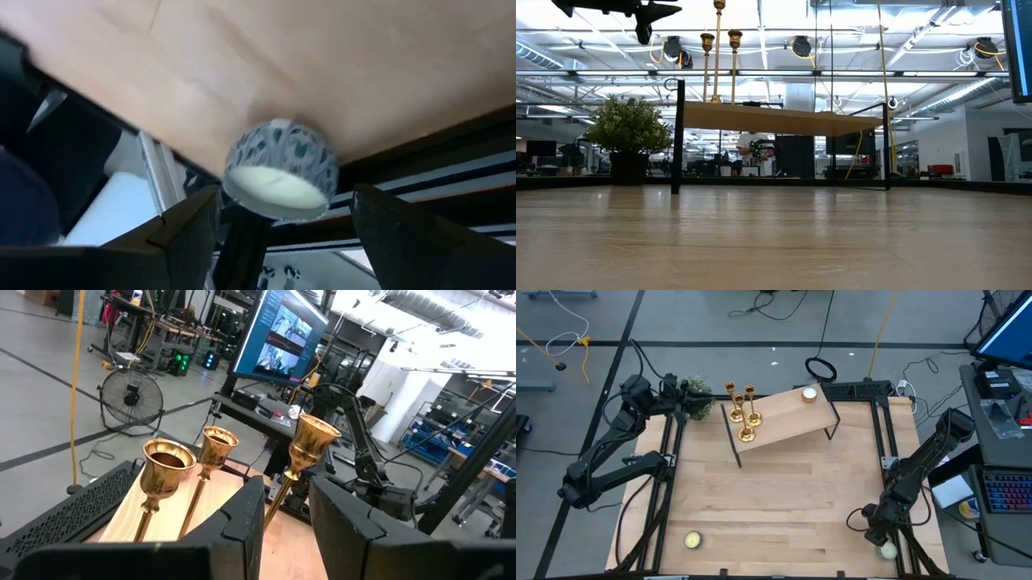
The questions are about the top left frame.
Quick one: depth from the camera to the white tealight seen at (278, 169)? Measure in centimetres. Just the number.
11

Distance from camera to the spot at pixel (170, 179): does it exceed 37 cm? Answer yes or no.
no

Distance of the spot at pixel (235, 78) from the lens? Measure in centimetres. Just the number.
13

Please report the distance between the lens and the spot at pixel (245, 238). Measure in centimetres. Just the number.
20

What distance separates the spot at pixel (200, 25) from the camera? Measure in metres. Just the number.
0.11

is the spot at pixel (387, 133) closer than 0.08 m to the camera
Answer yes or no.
no

